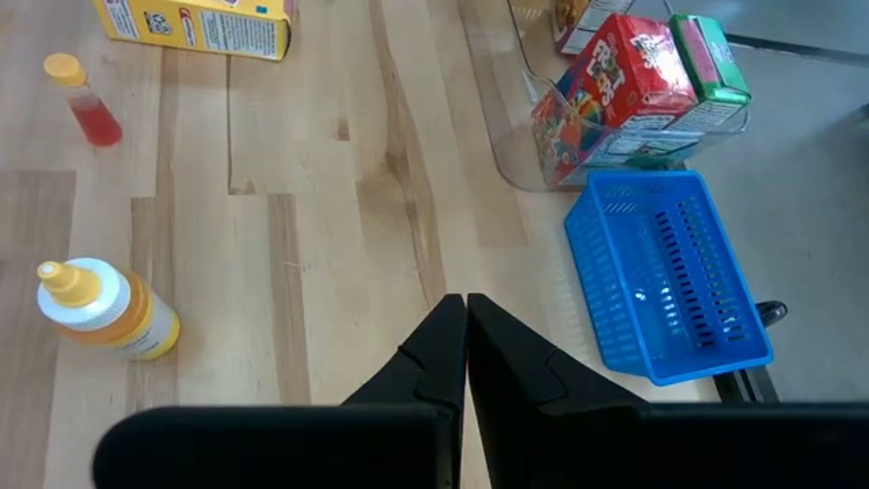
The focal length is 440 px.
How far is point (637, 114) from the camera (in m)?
0.287
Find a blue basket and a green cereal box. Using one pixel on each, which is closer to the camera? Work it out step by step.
Blue basket: at (680, 333), depth ≈ 36.2 cm
Green cereal box: at (723, 93), depth ≈ 28.5 cm
Compare the depths: 28.5 < 36.2
Answer: green cereal box
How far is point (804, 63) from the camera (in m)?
2.253
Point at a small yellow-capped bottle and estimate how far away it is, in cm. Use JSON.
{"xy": [106, 311], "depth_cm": 17.7}
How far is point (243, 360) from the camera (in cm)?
26.7
